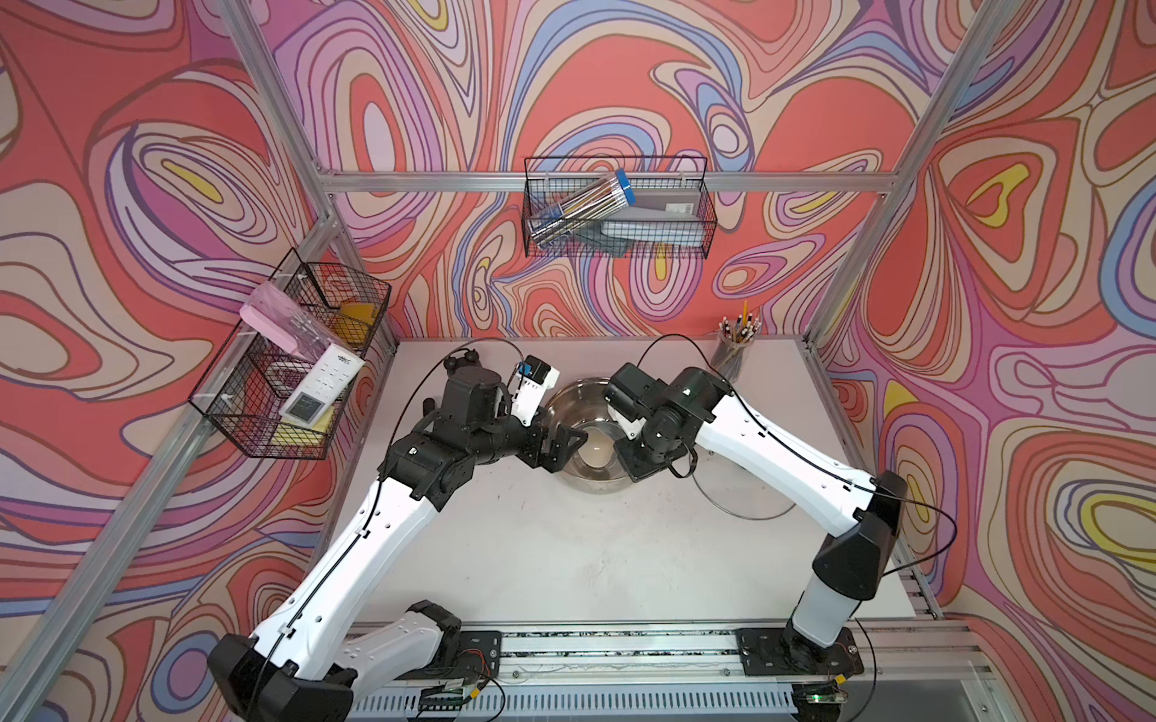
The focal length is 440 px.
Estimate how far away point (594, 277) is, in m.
1.118
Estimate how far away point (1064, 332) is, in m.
0.609
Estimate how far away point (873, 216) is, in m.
0.978
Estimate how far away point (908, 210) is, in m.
0.908
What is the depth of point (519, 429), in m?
0.608
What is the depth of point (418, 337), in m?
1.263
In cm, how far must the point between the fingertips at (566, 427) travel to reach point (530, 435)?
10.4
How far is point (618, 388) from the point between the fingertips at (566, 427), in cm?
14.2
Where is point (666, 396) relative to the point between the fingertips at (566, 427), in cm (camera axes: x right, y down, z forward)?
12.4, -5.6, -18.0
